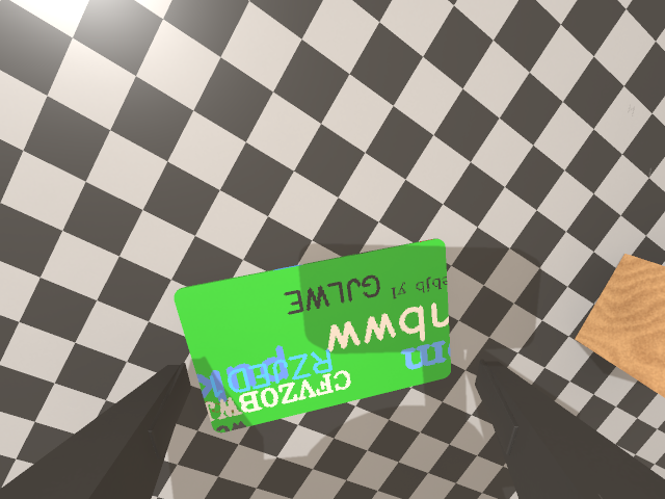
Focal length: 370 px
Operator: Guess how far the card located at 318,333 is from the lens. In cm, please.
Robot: 12.3 cm
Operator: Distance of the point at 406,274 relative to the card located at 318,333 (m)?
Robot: 0.035 m
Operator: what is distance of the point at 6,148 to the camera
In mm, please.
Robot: 93 mm
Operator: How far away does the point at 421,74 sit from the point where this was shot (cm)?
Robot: 10.6 cm
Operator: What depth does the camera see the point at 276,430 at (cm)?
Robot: 13.2 cm
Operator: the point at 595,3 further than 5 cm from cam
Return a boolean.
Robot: true
